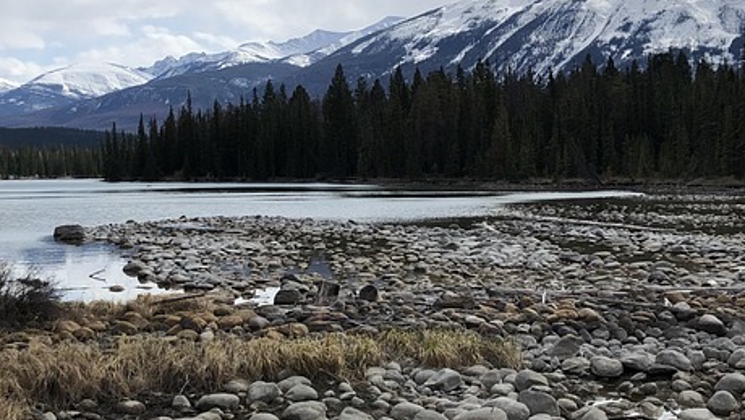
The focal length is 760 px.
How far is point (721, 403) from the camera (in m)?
6.891
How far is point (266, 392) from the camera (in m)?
7.289
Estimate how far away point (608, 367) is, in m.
8.312
